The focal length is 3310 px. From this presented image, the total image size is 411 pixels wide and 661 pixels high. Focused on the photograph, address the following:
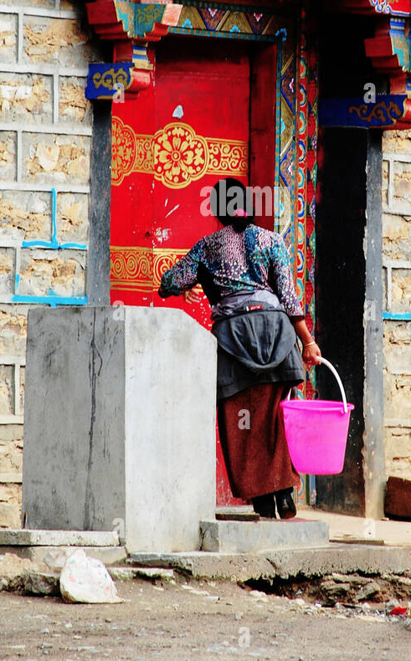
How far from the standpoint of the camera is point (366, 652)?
12852 mm

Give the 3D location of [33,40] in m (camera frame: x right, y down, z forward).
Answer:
(-0.98, -1.64, 18.69)

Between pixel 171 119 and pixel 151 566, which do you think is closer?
pixel 151 566

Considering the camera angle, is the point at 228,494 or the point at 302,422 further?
the point at 228,494

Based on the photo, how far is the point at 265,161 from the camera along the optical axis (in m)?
21.8

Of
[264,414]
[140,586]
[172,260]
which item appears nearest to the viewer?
[140,586]

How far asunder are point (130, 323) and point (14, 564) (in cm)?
133

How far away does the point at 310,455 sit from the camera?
1703cm

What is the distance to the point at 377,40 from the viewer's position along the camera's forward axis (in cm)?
2112

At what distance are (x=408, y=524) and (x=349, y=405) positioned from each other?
10.6 ft

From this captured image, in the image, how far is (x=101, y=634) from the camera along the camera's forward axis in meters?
12.9

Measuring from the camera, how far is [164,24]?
18.6m

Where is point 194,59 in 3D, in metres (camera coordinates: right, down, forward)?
(-0.07, -1.76, 21.42)

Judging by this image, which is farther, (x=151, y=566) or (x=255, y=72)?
(x=255, y=72)

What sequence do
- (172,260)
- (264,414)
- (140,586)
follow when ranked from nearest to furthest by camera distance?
(140,586) → (264,414) → (172,260)

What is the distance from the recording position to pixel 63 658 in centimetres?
1186

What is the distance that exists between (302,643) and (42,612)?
121 cm

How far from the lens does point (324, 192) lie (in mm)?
22069

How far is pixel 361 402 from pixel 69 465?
640 centimetres

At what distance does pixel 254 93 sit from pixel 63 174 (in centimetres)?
325

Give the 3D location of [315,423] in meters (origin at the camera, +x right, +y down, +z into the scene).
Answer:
(0.56, 0.48, 17.06)

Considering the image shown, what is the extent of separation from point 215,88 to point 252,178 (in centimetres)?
72

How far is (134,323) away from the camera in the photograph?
15236 mm
